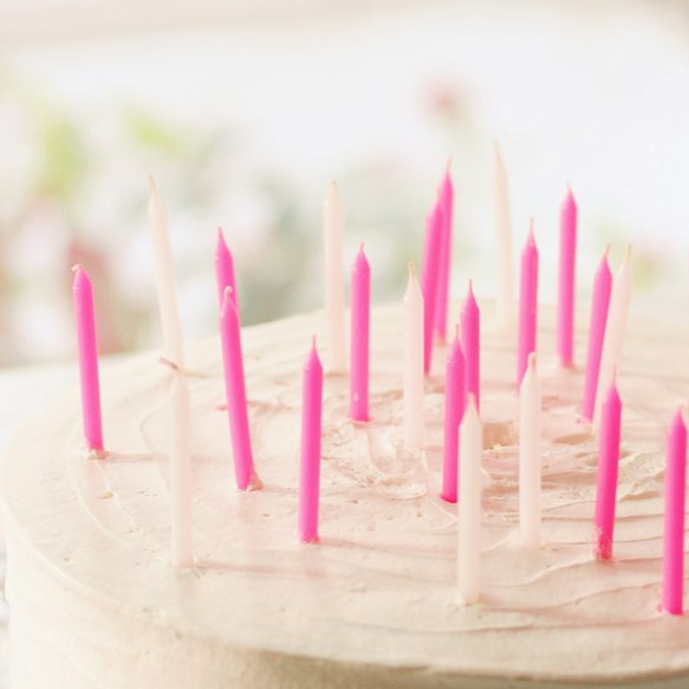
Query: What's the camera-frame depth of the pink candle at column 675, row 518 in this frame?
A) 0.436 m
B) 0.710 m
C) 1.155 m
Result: B)
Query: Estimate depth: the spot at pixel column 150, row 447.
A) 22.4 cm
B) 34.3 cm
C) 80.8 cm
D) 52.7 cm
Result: C)
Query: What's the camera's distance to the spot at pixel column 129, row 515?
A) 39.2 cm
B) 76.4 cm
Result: B)
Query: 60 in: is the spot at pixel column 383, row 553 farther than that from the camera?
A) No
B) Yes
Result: A)
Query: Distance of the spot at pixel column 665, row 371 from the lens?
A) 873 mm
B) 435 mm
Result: A)
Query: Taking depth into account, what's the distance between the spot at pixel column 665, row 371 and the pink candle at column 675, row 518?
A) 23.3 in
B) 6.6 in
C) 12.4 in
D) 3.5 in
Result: B)
